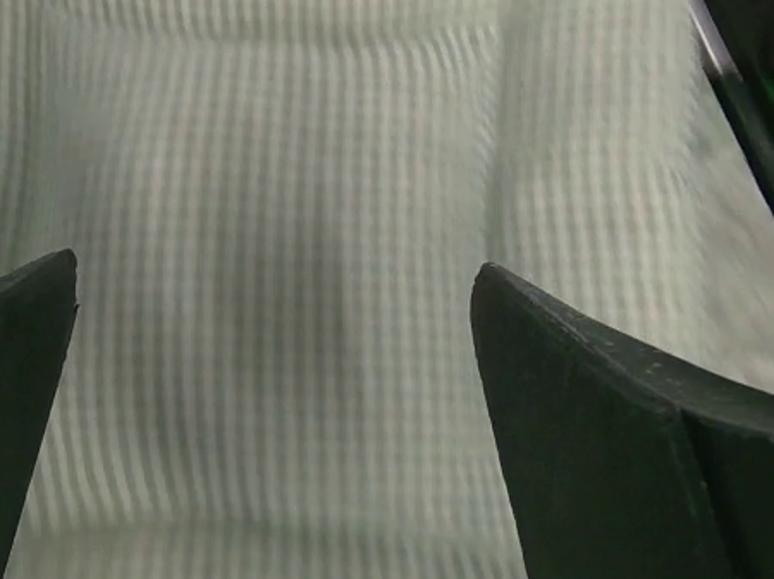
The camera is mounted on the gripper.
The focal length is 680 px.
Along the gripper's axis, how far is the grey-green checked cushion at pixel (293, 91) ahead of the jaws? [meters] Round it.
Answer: 0.10 m
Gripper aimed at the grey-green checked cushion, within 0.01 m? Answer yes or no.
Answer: No
